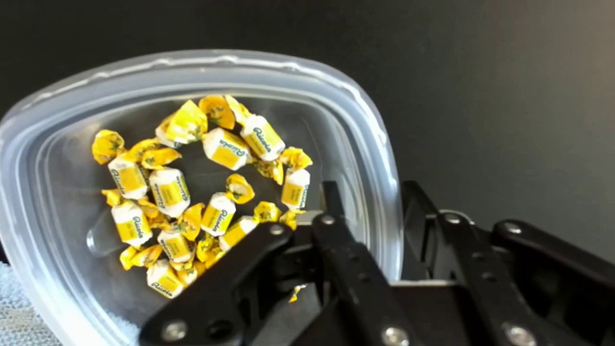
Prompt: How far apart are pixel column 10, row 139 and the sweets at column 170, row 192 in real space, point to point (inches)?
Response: 2.8

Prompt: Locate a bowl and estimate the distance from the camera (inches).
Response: column 211, row 72, 5.2in

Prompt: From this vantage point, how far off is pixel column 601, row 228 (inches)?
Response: 8.8

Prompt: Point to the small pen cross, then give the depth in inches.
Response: not in this picture

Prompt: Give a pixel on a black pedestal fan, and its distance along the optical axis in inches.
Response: not in this picture

